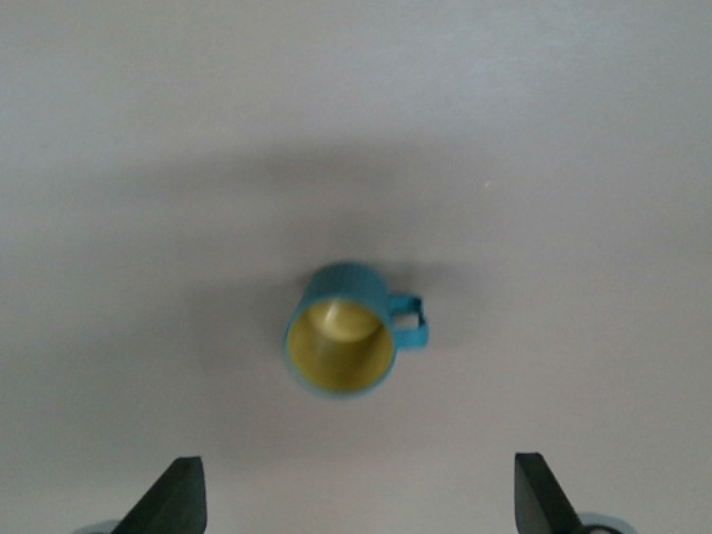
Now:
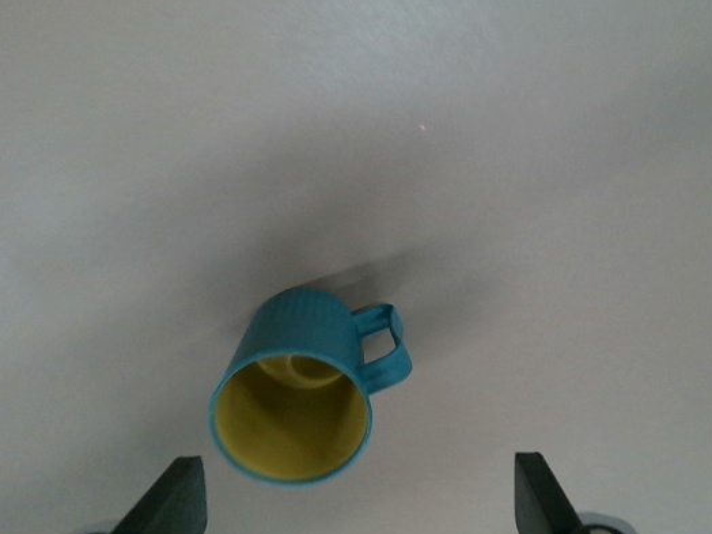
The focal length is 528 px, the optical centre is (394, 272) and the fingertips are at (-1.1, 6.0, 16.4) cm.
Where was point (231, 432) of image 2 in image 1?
[295, 344]
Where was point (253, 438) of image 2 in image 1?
[307, 352]
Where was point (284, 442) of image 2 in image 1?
[319, 364]
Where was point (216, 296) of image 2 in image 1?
[292, 250]
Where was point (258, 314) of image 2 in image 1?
[322, 273]
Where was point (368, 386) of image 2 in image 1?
[397, 344]
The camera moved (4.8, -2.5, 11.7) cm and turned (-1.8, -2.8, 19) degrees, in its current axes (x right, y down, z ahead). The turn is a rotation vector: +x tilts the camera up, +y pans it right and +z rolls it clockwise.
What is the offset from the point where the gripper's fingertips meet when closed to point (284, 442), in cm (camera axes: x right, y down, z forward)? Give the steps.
In image 1: (319, 364)
Lens distortion: small
Without the rotation = (319, 364) rotated by (1.8, 2.8, -19) degrees = (376, 362)
Disparity in x = 376 − 284 = 92 px
Pixels from centre = 376 − 394 = -18 px
Depth = (focal length × move right − pixels from centre × move ahead) ÷ disparity = (528 × 4.8 − (-18) × 11.7) ÷ 92 = (2534.4 − (-210.6)) ÷ 92 = 2745 ÷ 92 = 29.8 cm
Right of the camera = (x − centre x) × depth ÷ focal length = (284 − 394) × 29.8 ÷ 528 = -6.2 cm
Down from the camera = (y − centre y) × depth ÷ focal length = (442 − 272) × 29.8 ÷ 528 = 9.6 cm
Offset = (right, down, depth) − fingertips = (-6.2, 9.6, 29.8) − (-1.1, 6.0, 16.4) = (-5.1, 3.6, 13.4) cm
Between the fingers? no
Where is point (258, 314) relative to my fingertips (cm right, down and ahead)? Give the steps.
In image 1: (322, 273)
Lens distortion: small
Without the rotation = (322, 273) rotated by (1.8, 2.8, -19) degrees = (349, 276)
Disparity in x = 349 − 258 = 91 px
Pixels from centre = 349 − 394 = -45 px
Depth = (focal length × move right − pixels from centre × move ahead) ÷ disparity = (528 × 4.8 − (-45) × 11.7) ÷ 91 = (2534.4 − (-526.5)) ÷ 91 = 3060.9 ÷ 91 = 33.6 cm
Right of the camera = (x − centre x) × depth ÷ focal length = (258 − 394) × 33.6 ÷ 528 = -8.7 cm
Down from the camera = (y − centre y) × depth ÷ focal length = (314 − 272) × 33.6 ÷ 528 = 2.7 cm
Offset = (right, down, depth) − fingertips = (-8.7, 2.7, 33.6) − (-1.1, 6.0, 16.4) = (-7.6, -3.3, 17.2) cm
Between the fingers? no
